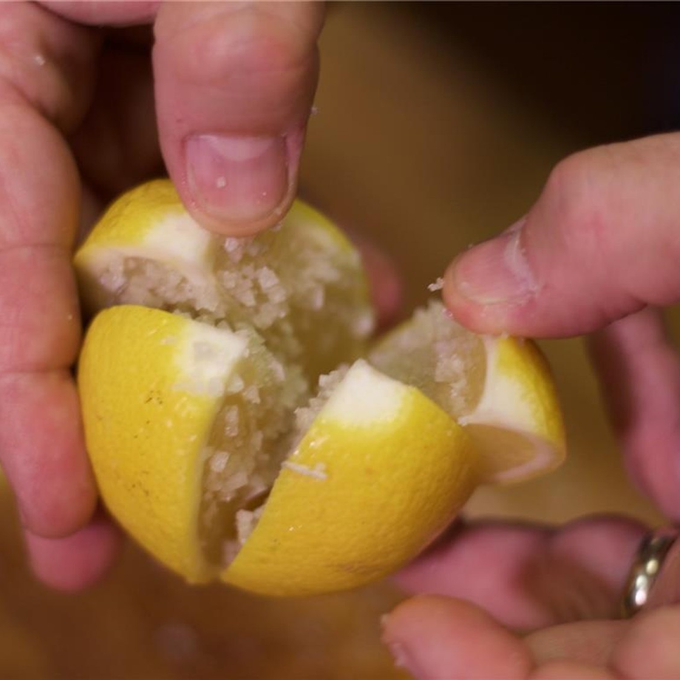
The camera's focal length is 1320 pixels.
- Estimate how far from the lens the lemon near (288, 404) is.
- 21.0 cm or so.
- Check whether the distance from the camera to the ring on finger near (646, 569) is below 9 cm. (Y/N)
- N
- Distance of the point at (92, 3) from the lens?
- Roughly 22.3 cm from the viewpoint.
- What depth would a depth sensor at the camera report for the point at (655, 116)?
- 30.4 cm from the camera.
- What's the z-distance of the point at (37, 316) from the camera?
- It's 20.7 cm away.
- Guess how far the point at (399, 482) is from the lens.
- 18.7 cm or so.
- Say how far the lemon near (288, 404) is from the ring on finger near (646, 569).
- 6.4 cm
